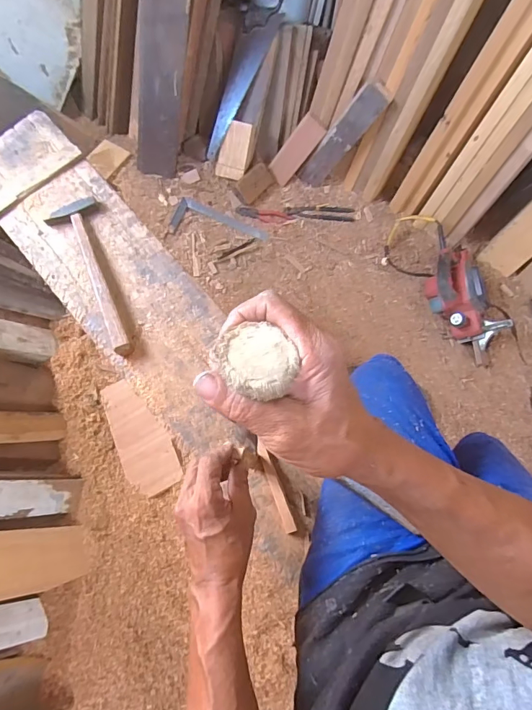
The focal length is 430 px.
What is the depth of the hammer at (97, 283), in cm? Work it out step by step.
Opposite edges: (57, 208), (131, 348)
Actual size across the view ≈ 25.2 cm
Size in the image = √((131 - 57)² + (348 - 208)²) = 158 px
Distance = focal length × actual size / size in the image = 430 × 25.2 / 158 = 68.6 cm
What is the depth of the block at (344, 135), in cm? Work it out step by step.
Opposite edges: (383, 87), (303, 182)
Actual size across the view ≈ 36.6 cm
Size in the image = √((383 - 303)² + (182 - 87)²) = 124 px
Distance = focal length × actual size / size in the image = 430 × 36.6 / 124 = 126.9 cm
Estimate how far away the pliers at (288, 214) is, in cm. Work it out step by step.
Opposite edges: (236, 212), (356, 212)
Actual size across the view ≈ 39.0 cm
Size in the image = 356 - 236 = 120 px
Distance = focal length × actual size / size in the image = 430 × 39.0 / 120 = 139.8 cm
